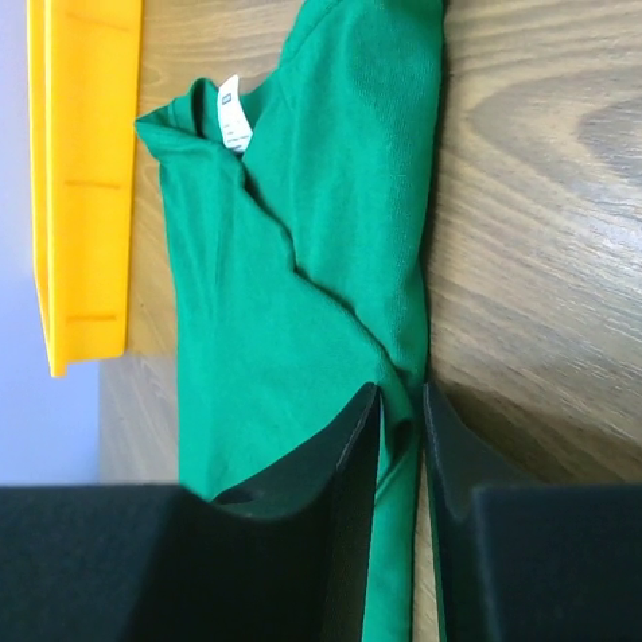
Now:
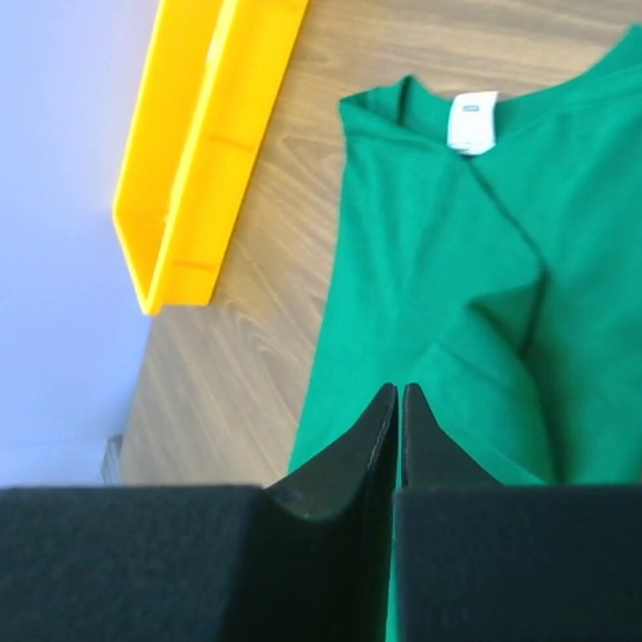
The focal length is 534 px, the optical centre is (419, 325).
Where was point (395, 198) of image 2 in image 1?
[198, 214]
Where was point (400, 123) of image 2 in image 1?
[198, 132]
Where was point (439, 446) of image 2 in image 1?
on the gripper
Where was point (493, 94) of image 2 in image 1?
[236, 79]
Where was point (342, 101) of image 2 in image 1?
[138, 123]
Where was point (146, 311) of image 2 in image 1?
[53, 373]
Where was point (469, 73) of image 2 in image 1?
[243, 59]
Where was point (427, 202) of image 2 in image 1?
[216, 212]
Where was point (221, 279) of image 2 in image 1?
[128, 326]
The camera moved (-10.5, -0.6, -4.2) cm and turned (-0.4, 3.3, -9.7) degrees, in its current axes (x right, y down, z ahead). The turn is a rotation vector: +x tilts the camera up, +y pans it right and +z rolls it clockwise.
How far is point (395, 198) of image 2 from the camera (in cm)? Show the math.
Same point in image 1: (198, 214)
Lens distortion: small
Corrected for the turn = (198, 214) rotated by (0.4, -3.3, 9.7) degrees = (184, 168)
Shift in x = 184 - 395 = -211 px
Pixels from centre = 184 - 419 = -235 px
Depth = (focal length * move right - pixels from centre * move ahead) / shift = (534 * (-10.5) - (-235) * (-4.2)) / (-211) = (-5607 - 987) / (-211) = -6594 / (-211) = 31.3 cm
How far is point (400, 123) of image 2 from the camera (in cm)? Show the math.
Same point in image 1: (198, 132)
Lens distortion: small
Corrected for the turn = (198, 132) rotated by (0.4, -3.3, 9.7) degrees = (198, 85)
Shift in x = 198 - 400 = -202 px
Pixels from centre = 198 - 419 = -221 px
Depth = (focal length * move right - pixels from centre * move ahead) / shift = (534 * (-10.5) - (-221) * (-4.2)) / (-202) = (-5607 - 928.2) / (-202) = -6535.2 / (-202) = 32.4 cm
